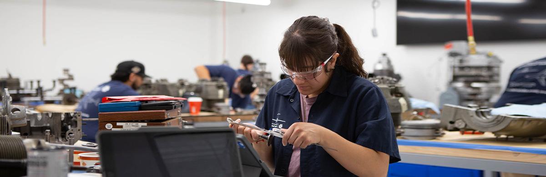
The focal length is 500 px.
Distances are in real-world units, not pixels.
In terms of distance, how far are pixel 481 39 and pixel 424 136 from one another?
3.83 meters

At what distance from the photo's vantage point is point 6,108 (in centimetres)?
186

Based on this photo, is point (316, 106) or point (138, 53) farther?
point (138, 53)

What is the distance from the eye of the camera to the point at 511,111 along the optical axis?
8.46 ft

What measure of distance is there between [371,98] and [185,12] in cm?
893

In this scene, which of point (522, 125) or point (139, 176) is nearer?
point (139, 176)

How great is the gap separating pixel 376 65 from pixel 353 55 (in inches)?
164

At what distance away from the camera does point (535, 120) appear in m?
2.48

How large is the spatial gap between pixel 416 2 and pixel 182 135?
20.4ft

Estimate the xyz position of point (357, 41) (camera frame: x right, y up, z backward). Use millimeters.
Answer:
(1309, 730, -7695)

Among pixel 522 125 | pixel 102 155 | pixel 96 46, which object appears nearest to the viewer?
pixel 102 155

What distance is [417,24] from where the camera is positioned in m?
6.84

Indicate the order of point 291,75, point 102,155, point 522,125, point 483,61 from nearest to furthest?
point 102,155
point 291,75
point 522,125
point 483,61

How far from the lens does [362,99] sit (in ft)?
5.33

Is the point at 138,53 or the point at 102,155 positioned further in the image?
the point at 138,53

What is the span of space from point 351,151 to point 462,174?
137 cm

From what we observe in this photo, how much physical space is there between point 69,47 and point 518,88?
7.75 meters

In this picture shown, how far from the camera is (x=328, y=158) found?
1.64m

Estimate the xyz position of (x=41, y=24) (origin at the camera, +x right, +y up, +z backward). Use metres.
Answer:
(-4.02, 1.11, -8.65)

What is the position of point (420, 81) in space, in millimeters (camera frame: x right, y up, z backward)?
(2006, 93, -6797)

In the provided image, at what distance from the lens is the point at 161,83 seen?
195 inches

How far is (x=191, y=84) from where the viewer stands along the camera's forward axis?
5.10 m

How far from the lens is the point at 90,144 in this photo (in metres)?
2.16
